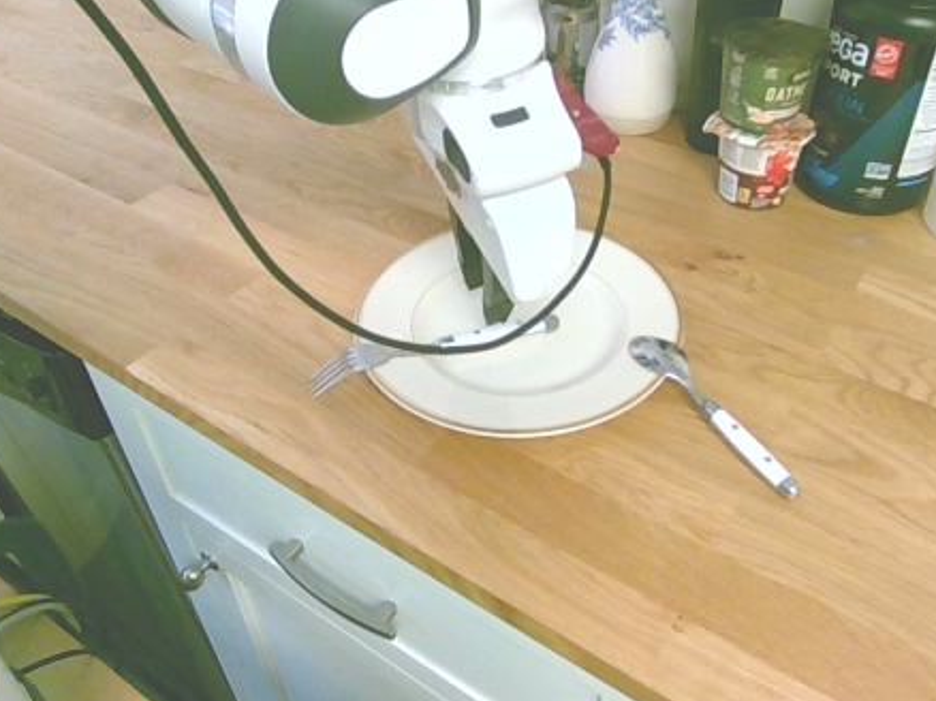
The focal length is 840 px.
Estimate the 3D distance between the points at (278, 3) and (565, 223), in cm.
19.3
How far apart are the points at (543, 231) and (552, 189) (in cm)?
2.4
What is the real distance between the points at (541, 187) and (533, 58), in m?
0.071
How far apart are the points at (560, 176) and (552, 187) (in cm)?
0.9
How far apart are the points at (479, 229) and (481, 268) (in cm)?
6.0
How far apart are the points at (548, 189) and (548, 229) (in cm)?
2.3
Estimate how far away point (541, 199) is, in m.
0.462
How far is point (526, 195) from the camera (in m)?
0.460
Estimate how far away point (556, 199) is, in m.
0.465
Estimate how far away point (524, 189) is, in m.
0.461
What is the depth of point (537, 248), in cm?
47.3
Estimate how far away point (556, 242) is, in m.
0.476
